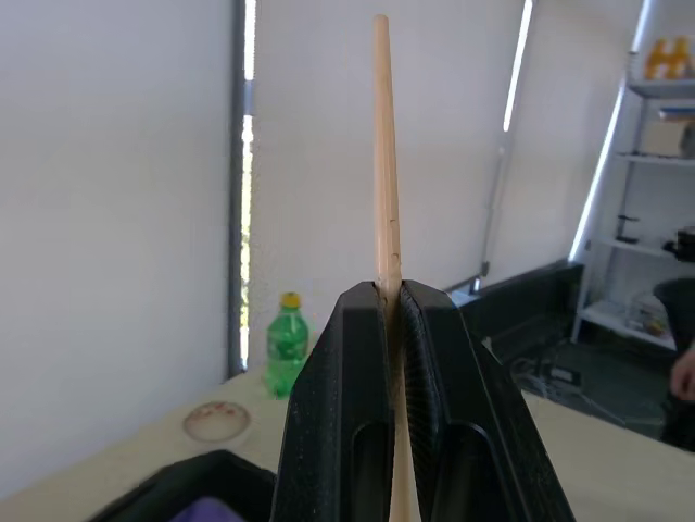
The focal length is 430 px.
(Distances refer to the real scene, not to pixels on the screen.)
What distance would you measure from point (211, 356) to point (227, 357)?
4.7cm

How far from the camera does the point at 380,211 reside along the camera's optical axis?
0.338 feet

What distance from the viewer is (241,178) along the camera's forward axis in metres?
0.876

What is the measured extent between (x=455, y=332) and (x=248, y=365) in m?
0.983

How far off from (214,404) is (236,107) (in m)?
0.538

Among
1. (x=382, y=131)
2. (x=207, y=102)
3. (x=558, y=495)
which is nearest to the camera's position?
(x=558, y=495)

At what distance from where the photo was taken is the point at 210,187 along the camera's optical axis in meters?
0.813

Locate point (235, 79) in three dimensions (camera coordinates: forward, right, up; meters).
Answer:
(0.798, -0.210, 0.345)

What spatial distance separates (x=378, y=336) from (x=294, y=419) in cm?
1.8

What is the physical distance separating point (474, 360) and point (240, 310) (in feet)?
2.986

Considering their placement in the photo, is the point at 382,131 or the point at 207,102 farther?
the point at 207,102

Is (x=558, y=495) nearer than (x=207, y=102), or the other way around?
(x=558, y=495)

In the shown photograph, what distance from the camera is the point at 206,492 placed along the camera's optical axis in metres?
0.404

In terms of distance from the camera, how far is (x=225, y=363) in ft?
3.098

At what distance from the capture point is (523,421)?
62mm

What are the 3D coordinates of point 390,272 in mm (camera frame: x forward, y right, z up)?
(96, 9, -2)

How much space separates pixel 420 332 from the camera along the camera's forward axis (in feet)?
0.242

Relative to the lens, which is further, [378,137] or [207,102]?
[207,102]

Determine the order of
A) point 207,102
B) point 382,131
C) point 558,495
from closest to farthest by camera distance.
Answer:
point 558,495, point 382,131, point 207,102

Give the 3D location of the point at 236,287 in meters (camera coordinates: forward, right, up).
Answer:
(0.918, -0.237, -0.049)

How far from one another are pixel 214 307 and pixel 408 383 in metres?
0.856

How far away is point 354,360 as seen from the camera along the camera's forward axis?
0.217 feet

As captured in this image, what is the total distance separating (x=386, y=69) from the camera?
112mm
